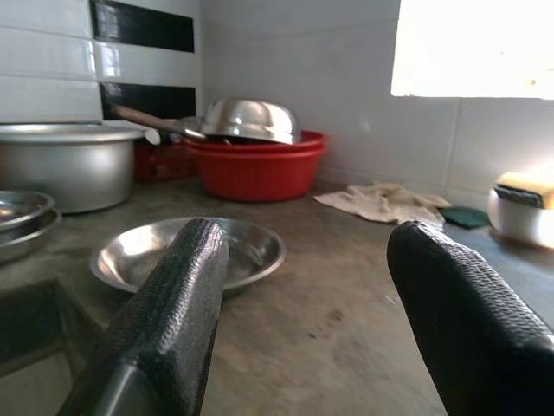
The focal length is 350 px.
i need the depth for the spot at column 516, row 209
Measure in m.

0.454

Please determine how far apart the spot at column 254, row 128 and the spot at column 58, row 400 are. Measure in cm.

45.5

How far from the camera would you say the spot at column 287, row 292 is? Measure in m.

0.334

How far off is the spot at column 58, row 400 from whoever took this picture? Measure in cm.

38.7

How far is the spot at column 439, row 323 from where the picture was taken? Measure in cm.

7.4

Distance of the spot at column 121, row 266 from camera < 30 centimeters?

no

